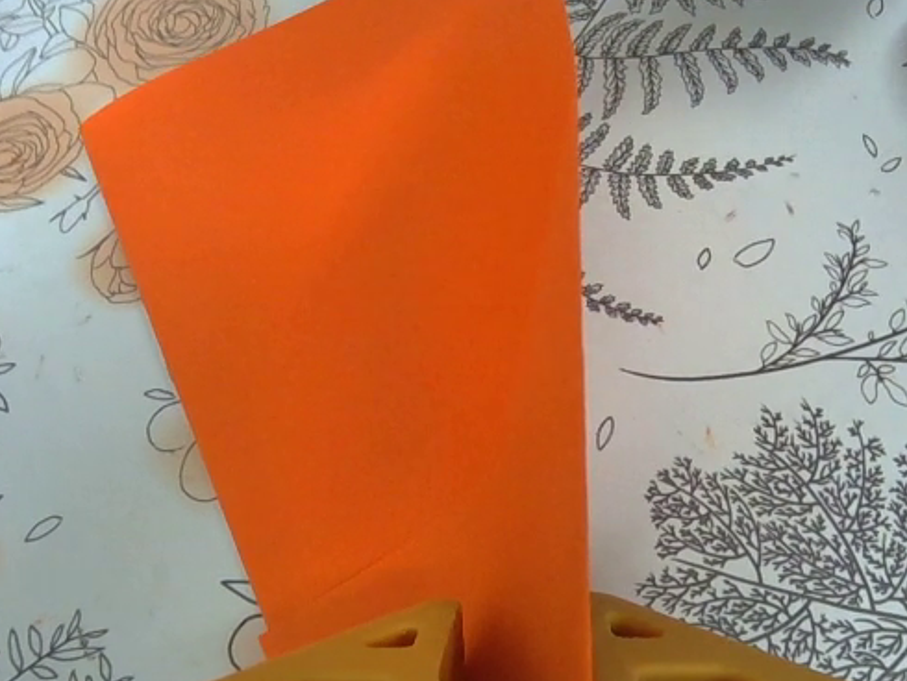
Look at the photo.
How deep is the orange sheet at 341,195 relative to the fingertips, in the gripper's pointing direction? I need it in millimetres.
55
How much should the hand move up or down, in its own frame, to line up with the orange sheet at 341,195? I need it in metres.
up: 0.044
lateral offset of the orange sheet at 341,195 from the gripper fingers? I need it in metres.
left: 0.030
